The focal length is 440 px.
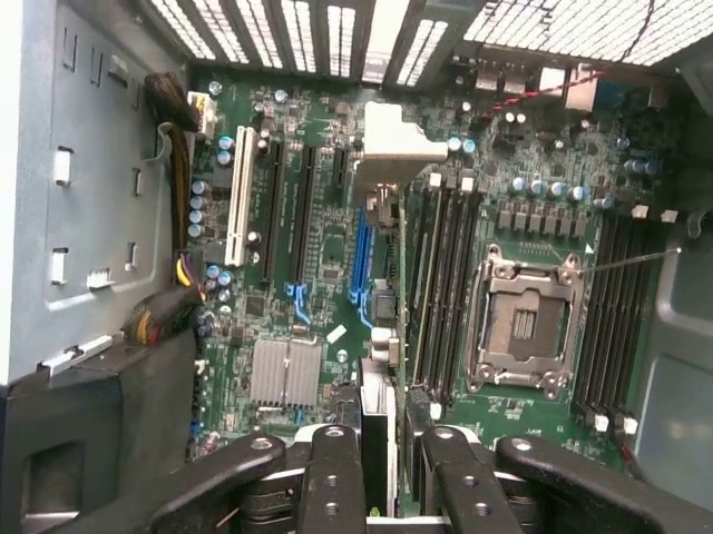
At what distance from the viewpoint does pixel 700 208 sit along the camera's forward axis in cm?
27.6

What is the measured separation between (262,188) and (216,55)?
0.082 meters

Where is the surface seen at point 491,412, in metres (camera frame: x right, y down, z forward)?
(0.095, 0.098, 0.305)

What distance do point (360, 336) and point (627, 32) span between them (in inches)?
8.86

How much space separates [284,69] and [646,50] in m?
0.204

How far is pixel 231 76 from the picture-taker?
0.908 feet

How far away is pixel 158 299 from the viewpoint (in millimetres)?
225

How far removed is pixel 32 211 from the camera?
15.1cm

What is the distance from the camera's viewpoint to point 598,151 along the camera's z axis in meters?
0.292

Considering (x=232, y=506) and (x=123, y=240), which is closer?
(x=232, y=506)

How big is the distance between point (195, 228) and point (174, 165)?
4.0cm

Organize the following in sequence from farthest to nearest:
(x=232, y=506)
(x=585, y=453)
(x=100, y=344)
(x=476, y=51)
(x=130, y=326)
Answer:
(x=585, y=453) > (x=476, y=51) > (x=130, y=326) > (x=100, y=344) > (x=232, y=506)

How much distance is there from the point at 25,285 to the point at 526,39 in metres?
0.262

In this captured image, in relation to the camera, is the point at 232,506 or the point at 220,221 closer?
the point at 232,506

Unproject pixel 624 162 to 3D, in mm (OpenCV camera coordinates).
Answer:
(182, -74, 293)

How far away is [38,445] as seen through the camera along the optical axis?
15.4 cm

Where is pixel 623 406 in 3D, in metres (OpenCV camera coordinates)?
(0.187, 0.094, 0.304)

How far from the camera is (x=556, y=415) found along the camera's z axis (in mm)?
307

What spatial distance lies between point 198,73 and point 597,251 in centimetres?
28.8

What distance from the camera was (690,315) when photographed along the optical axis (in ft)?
0.910

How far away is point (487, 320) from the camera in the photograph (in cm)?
29.6

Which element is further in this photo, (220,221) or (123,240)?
(220,221)

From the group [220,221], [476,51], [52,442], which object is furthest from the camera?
[220,221]
